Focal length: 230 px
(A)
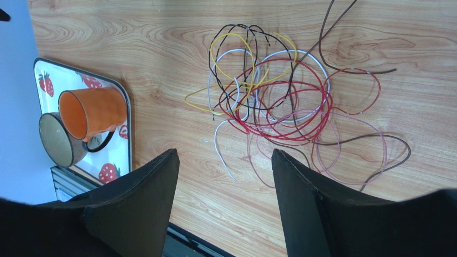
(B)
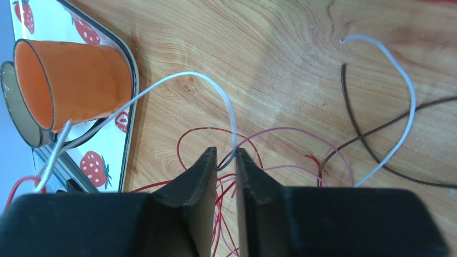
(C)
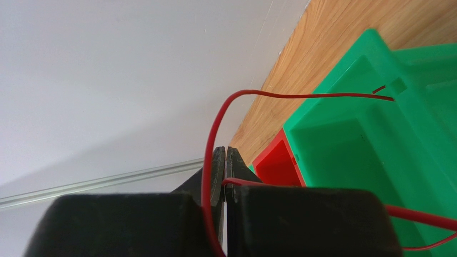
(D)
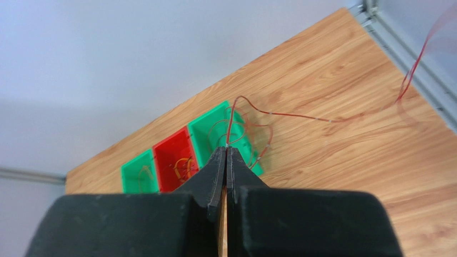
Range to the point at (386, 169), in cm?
From where the picture was taken, the point at (386, 169) is about 41.2 centimetres away.
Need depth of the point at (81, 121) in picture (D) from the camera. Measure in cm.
The point at (81, 121) in picture (D) has a depth from the camera of 68.0 centimetres.
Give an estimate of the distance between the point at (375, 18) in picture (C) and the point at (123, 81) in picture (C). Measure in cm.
The estimated distance from the point at (123, 81) in picture (C) to the point at (375, 18) in picture (C) is 30.7 centimetres.
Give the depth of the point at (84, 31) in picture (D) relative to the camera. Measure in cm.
Relative to the camera, the point at (84, 31) in picture (D) sits at a depth of 45.3 centimetres.
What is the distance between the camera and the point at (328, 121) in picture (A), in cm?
As far as I can tell, the point at (328, 121) in picture (A) is 27.8 centimetres from the camera.
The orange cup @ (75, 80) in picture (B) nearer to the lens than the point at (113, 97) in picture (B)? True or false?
True
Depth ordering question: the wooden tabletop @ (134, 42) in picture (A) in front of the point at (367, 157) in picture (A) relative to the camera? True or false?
False
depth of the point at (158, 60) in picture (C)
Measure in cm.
Measured from the camera, the point at (158, 60) in picture (C) is 30.6 centimetres away.
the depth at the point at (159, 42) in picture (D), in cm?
As far as I can tell, the point at (159, 42) in picture (D) is 51.9 centimetres from the camera.
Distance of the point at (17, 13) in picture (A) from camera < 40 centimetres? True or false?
False
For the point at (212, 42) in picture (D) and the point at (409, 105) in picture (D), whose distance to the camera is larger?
Between the point at (212, 42) in picture (D) and the point at (409, 105) in picture (D), the greater distance from the camera belongs to the point at (212, 42) in picture (D).
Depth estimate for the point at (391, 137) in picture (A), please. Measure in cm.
The point at (391, 137) in picture (A) lies at roughly 25.1 centimetres from the camera.
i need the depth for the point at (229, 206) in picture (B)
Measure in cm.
In camera coordinates, the point at (229, 206) in picture (B) has a depth of 23.6 centimetres.
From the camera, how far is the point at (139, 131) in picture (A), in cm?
From the lens, the point at (139, 131) in picture (A) is about 46.3 centimetres away.
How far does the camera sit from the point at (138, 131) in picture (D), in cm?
Measured from the camera, the point at (138, 131) in picture (D) is 78.2 centimetres away.
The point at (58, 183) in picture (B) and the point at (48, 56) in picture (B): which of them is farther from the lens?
Of the point at (58, 183) in picture (B) and the point at (48, 56) in picture (B), the more remote from the camera is the point at (58, 183) in picture (B).
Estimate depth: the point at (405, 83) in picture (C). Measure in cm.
The camera sees the point at (405, 83) in picture (C) at a depth of 10.5 centimetres.
